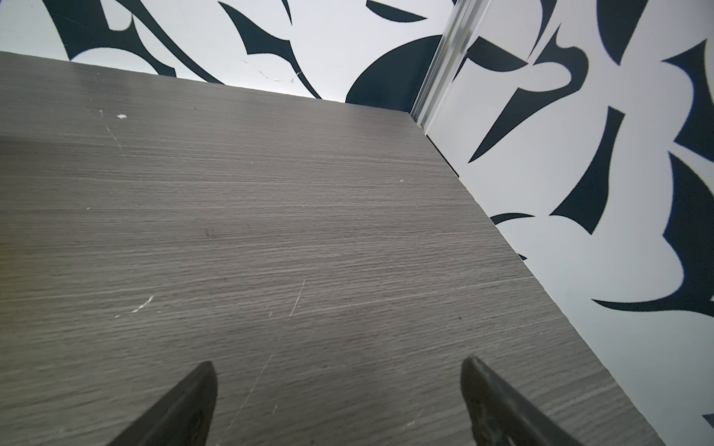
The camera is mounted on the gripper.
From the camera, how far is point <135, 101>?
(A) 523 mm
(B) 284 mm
(B)
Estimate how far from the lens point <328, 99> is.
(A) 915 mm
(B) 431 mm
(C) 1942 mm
(B)
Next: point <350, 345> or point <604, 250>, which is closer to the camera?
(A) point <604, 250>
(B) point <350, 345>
(B)
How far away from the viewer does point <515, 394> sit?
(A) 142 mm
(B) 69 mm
(B)
